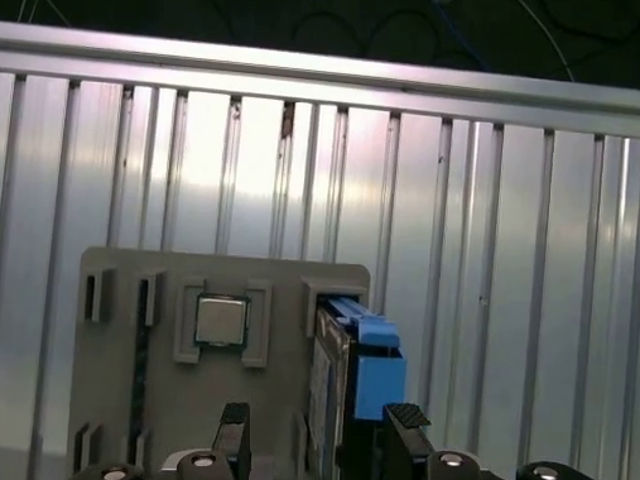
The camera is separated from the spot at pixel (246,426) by 0.140 m.
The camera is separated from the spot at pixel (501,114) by 0.387 m.
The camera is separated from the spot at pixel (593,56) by 1.306 m.
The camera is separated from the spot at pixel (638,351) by 0.397 m.
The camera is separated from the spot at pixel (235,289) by 0.353 m.
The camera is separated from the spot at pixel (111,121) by 0.357 m.
